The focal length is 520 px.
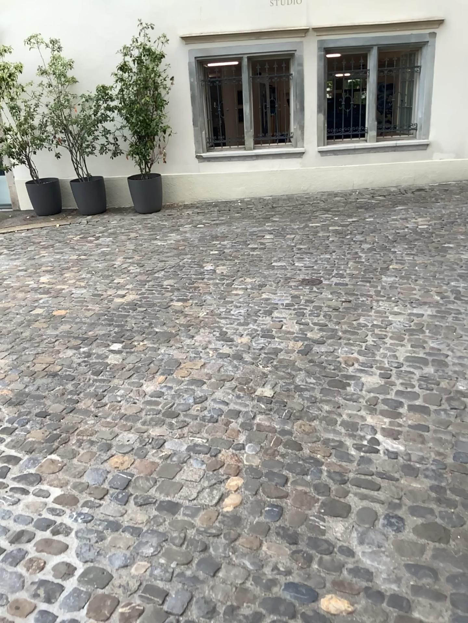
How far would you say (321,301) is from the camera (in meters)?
4.02

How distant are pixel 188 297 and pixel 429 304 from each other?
6.30 ft

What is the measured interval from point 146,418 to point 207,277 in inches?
88.9

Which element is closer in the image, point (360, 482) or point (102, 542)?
point (102, 542)

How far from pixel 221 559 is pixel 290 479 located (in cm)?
50

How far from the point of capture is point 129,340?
367 cm

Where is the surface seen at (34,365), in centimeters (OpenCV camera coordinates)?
(-132, 40, 344)

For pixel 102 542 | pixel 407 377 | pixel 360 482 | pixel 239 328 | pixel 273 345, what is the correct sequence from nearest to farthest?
pixel 102 542
pixel 360 482
pixel 407 377
pixel 273 345
pixel 239 328

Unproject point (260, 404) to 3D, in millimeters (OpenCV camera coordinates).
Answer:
(150, 536, 2787)

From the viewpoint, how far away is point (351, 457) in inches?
92.4

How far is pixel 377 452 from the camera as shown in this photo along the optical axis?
93.4 inches

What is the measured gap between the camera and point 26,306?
4527 millimetres

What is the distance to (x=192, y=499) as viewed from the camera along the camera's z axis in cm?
214

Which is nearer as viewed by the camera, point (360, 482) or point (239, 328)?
point (360, 482)

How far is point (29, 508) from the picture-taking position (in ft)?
7.10

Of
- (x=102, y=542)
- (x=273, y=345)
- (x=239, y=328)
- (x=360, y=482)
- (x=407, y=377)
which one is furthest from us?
(x=239, y=328)

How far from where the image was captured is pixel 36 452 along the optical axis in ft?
8.33

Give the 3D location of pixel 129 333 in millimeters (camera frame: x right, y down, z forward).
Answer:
(-760, 211, 3785)

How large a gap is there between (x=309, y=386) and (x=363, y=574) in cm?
123

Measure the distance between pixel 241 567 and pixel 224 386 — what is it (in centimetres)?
125

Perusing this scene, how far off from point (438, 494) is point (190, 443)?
3.70 ft

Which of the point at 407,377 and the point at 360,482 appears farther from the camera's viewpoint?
the point at 407,377

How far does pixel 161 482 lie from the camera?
2.26 metres
